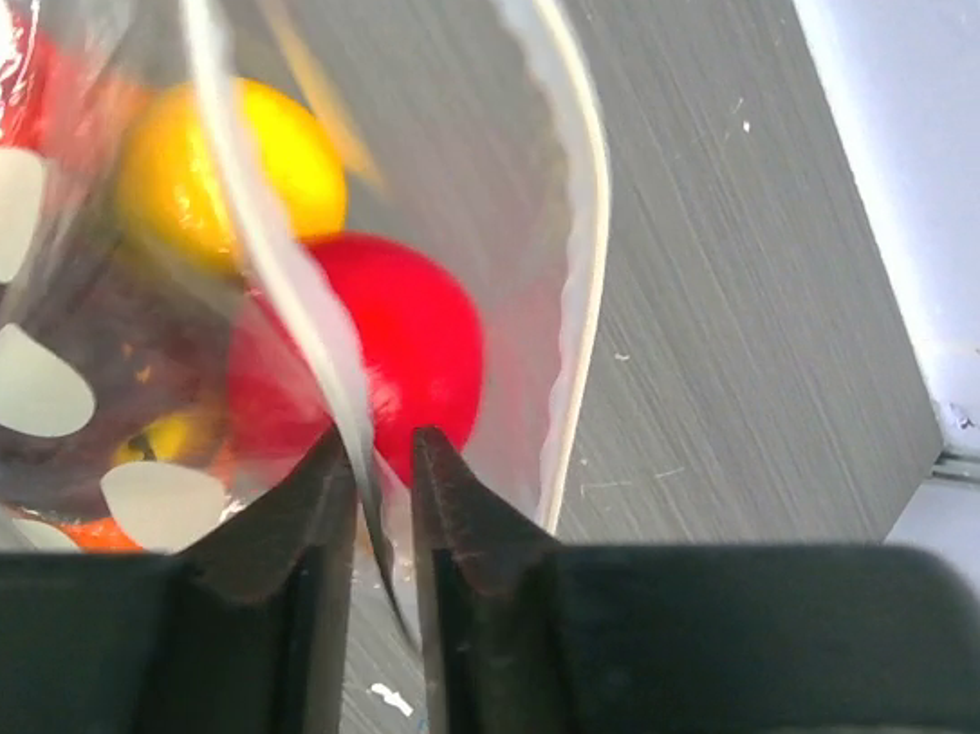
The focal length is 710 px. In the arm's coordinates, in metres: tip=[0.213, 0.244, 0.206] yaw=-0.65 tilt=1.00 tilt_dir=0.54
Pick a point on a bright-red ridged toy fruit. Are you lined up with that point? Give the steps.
Bright-red ridged toy fruit: at (416, 318)
Going straight down, the gripper lands at: (171, 402)
Gap right in the picture ≈ 0.029 m
Gap up in the picture ≈ 0.028 m
Picture right, in the arm's axes = (cos(yaw), sin(yaw)) = (cos(-0.65), sin(-0.65)) = (0.796, -0.605)
Picture up, in the arm's axes = (-sin(yaw), cos(yaw)) = (0.605, 0.796)
Move = gap right × picture right + gap up × picture up = 0.029 × (0.796, -0.605) + 0.028 × (0.605, 0.796) = (0.040, 0.005) m
Goal = tip + move = (0.213, 0.244) + (0.040, 0.005) = (0.253, 0.249) m
Distance to move = √(0.040² + 0.005²) = 0.040 m
Lined up (within 0.02 m)? 0.040 ≥ 0.02, so no
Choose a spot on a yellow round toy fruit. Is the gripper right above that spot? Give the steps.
Yellow round toy fruit: at (172, 204)
Going straight down, the gripper lands at: (171, 402)
Gap right in the picture ≈ -0.026 m
Gap up in the picture ≈ 0.062 m
Picture right, in the arm's axes = (cos(yaw), sin(yaw)) = (cos(-0.65), sin(-0.65)) = (0.796, -0.605)
Picture up, in the arm's axes = (-sin(yaw), cos(yaw)) = (0.605, 0.796)
Move = gap right × picture right + gap up × picture up = -0.026 × (0.796, -0.605) + 0.062 × (0.605, 0.796) = (0.017, 0.065) m
Goal = tip + move = (0.213, 0.244) + (0.017, 0.065) = (0.230, 0.309) m
Distance to move = √(0.017² + 0.065²) = 0.067 m
Lined up (within 0.02 m)? 0.067 ≥ 0.02, so no
